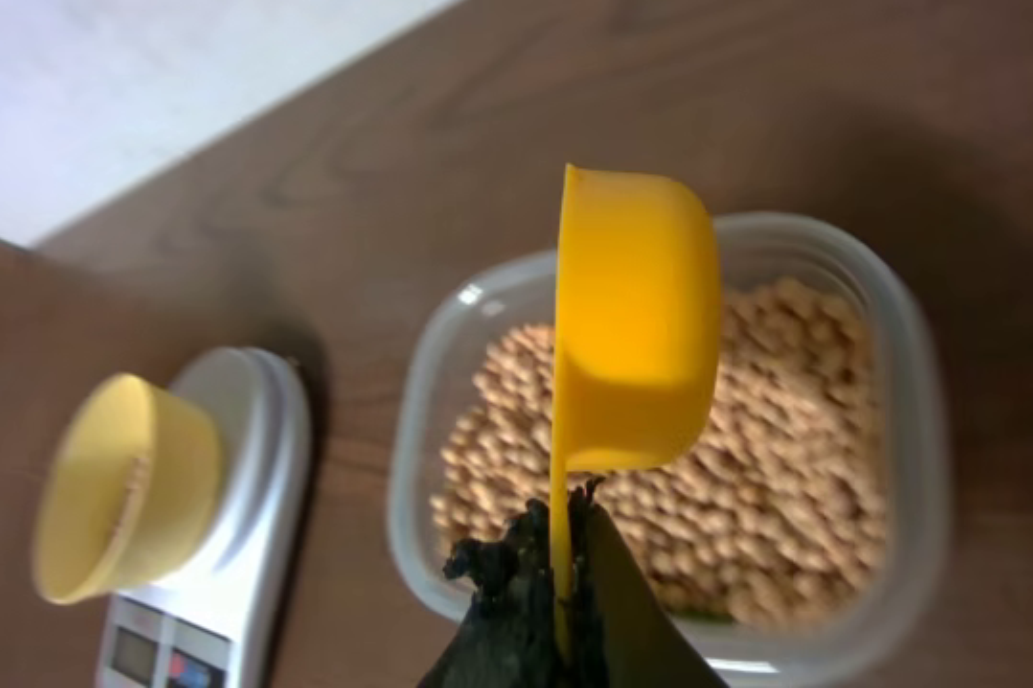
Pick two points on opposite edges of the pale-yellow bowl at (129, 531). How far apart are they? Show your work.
Actual span ≈ 10.2 cm
Opposite edges: (98, 594), (165, 391)
Span in the image = √((165 - 98)² + (594 - 391)²) = 214 px
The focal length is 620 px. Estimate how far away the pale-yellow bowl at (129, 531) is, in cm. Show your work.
Depth = focal length × actual span / span in the image = 620 × 10.2 / 214 = 29.6 cm
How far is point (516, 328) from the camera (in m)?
0.23
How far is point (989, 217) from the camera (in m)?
0.20
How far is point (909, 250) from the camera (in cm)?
21.4
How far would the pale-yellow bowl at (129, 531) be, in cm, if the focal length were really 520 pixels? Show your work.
Depth = focal length × actual span / span in the image = 520 × 10.2 / 214 = 24.8 cm
